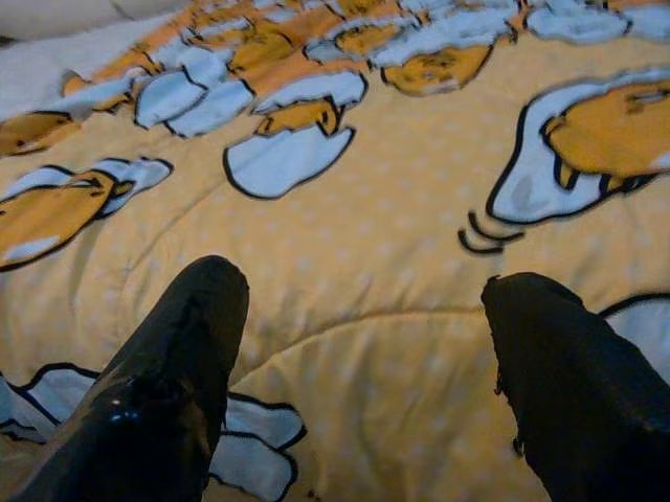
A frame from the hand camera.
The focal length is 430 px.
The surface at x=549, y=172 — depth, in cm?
Approximately 32.0 cm.
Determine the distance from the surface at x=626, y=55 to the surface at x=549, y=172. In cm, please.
Approximately 21.4 cm.
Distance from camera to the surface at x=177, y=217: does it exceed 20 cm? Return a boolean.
True
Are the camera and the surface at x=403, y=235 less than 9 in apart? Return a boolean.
False
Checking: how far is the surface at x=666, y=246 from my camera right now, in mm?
Approximately 265 mm.
